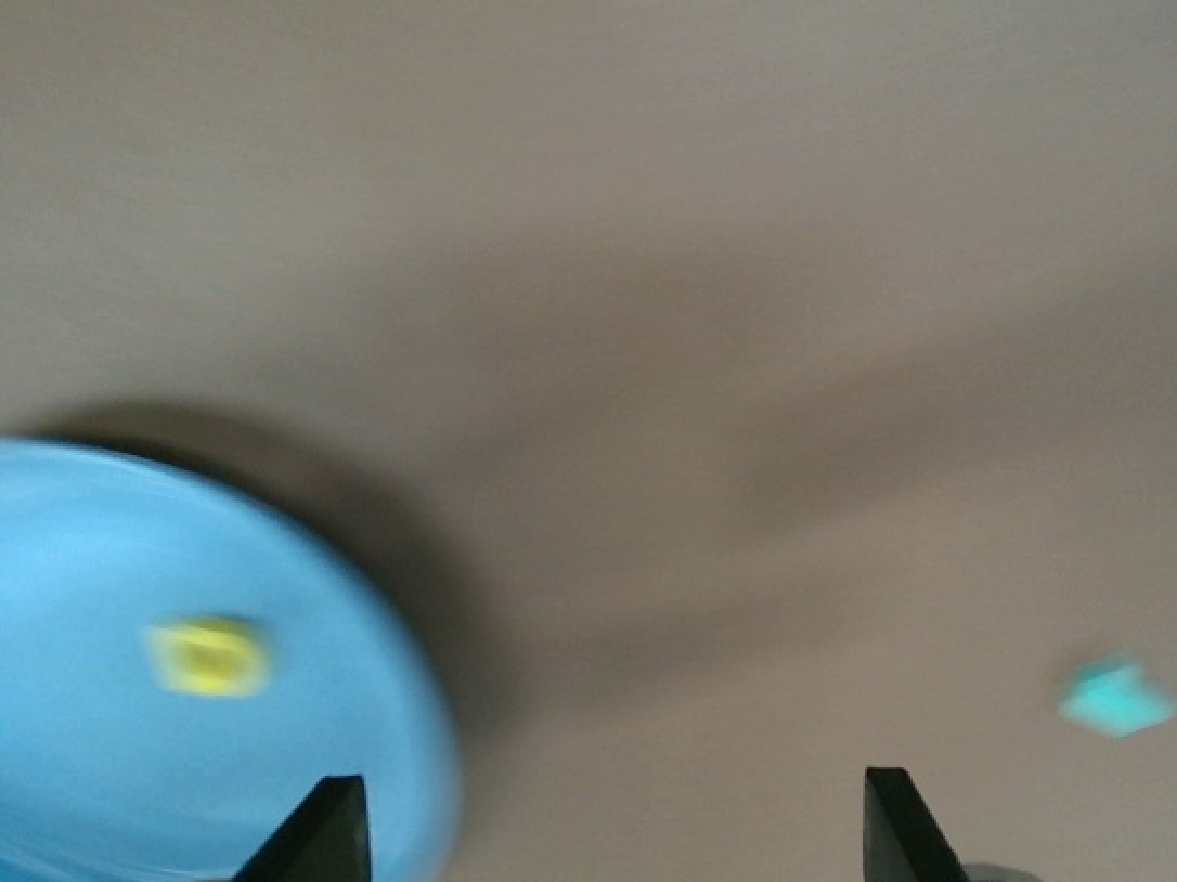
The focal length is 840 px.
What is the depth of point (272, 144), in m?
0.212
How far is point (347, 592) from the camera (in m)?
0.238
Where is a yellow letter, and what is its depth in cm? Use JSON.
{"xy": [209, 655], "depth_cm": 25.9}
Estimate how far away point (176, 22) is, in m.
0.202
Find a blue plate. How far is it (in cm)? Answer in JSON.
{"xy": [83, 789], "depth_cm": 28.7}
